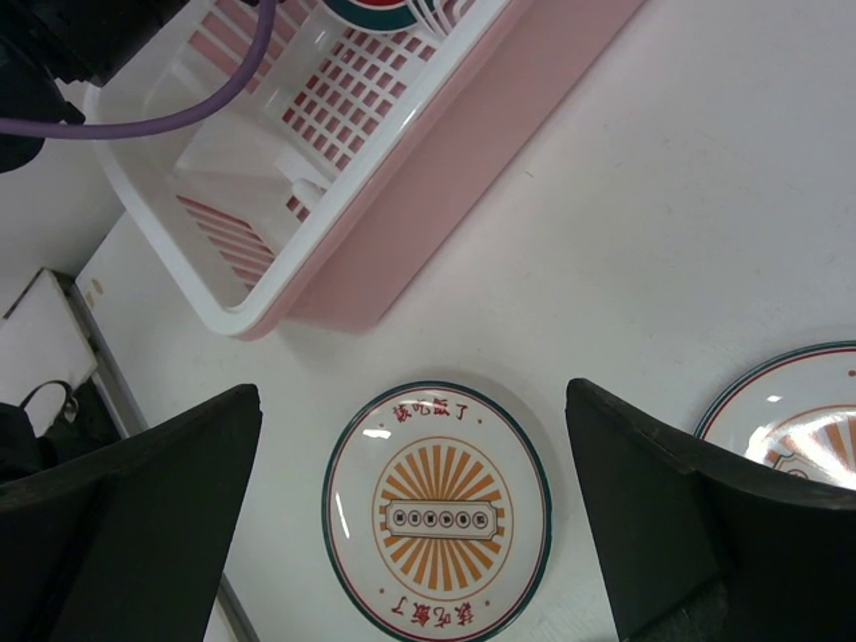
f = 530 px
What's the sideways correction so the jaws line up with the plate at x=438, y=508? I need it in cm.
right 1.1

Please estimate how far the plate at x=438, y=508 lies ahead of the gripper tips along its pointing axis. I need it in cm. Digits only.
6.1

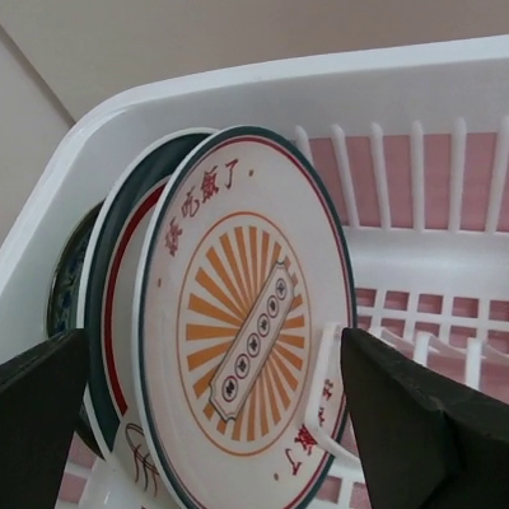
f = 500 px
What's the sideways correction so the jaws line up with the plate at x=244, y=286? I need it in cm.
right 1.3

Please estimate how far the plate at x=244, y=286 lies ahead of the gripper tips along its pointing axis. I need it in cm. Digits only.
6.0

